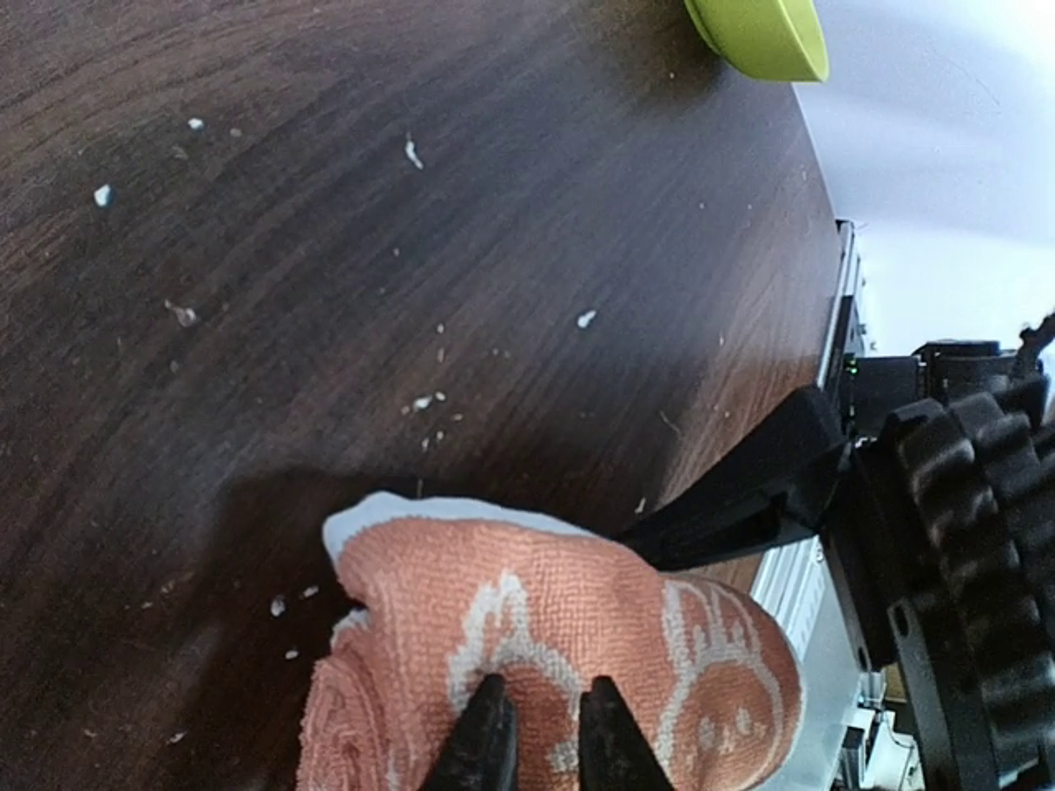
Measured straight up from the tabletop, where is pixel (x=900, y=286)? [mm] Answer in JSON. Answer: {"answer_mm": 43}
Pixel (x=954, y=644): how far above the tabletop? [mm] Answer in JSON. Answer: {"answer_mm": 102}
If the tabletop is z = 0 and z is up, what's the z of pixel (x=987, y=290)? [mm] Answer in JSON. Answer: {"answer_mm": 143}
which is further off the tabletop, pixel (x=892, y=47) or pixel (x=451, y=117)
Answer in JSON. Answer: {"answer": "pixel (x=892, y=47)"}
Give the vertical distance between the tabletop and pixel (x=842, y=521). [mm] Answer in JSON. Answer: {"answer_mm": 64}
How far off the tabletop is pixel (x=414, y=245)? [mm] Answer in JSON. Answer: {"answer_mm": 0}
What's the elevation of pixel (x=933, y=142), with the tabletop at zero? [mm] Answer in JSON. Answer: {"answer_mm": 106}
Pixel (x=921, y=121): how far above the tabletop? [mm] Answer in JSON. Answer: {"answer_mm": 98}
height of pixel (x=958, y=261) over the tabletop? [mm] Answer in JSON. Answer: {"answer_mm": 112}
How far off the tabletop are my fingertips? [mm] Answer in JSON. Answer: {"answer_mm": 35}
